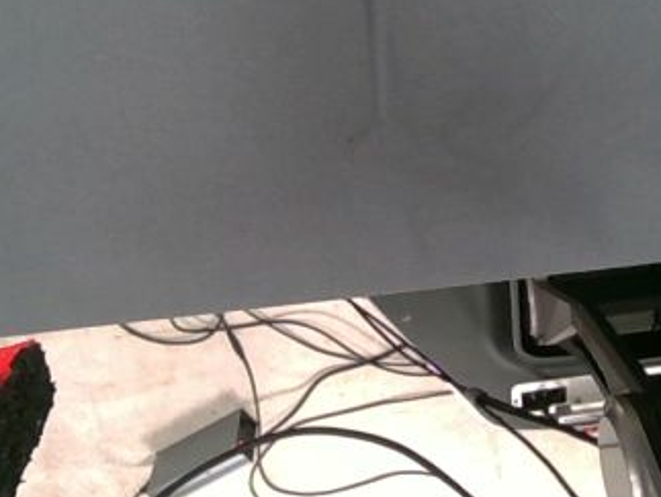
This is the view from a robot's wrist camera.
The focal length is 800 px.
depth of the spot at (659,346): 0.81 meters.
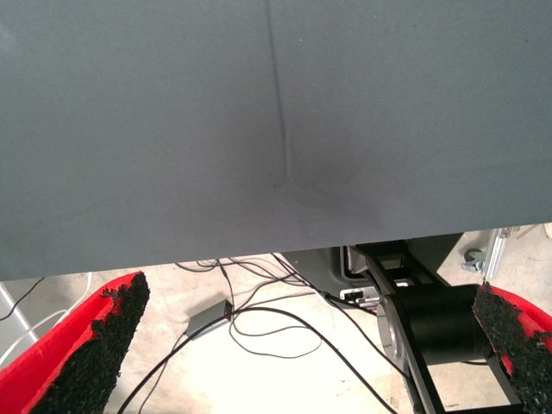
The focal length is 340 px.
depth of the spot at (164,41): 0.22 meters.
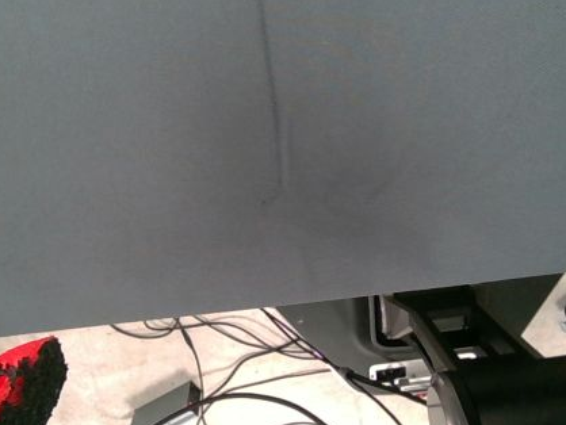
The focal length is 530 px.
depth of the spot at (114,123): 0.25 meters.
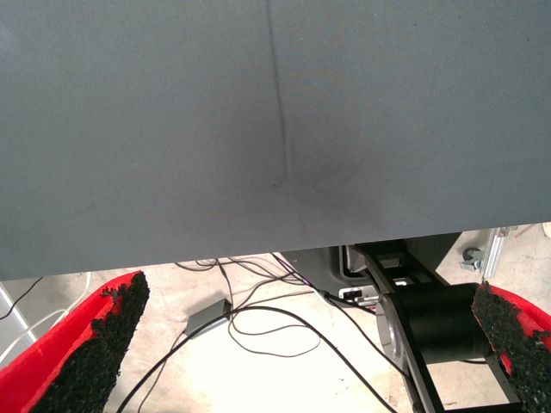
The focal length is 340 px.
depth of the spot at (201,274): 1.47 meters.
